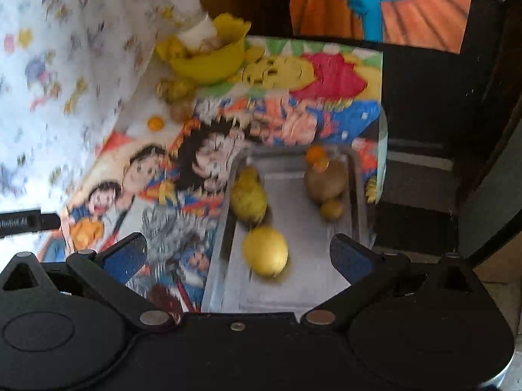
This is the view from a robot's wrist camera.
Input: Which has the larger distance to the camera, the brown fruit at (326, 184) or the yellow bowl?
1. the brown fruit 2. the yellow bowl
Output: 2. the yellow bowl
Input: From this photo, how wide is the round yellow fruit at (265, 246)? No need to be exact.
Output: 2 inches
